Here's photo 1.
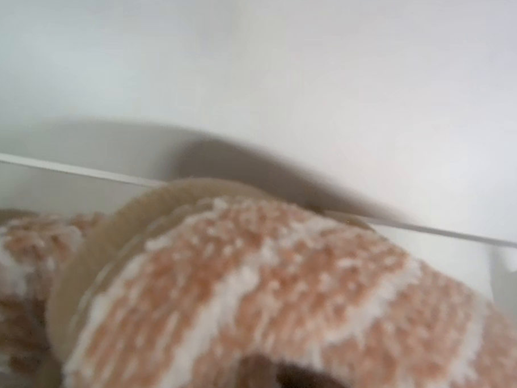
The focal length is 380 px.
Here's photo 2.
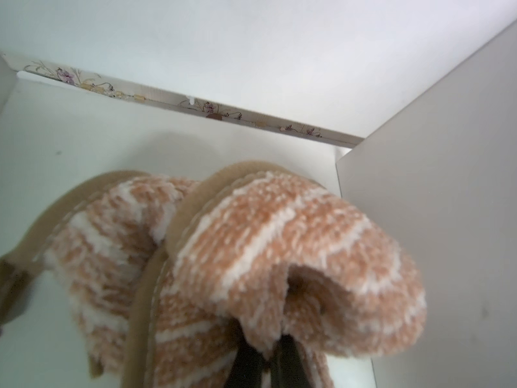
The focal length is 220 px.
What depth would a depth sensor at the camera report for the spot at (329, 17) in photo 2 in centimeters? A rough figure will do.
7
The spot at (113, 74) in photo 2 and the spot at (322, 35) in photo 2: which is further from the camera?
spot at (113, 74) in photo 2
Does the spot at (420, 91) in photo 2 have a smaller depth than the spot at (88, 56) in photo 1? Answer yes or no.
no
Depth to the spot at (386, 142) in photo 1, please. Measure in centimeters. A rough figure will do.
8
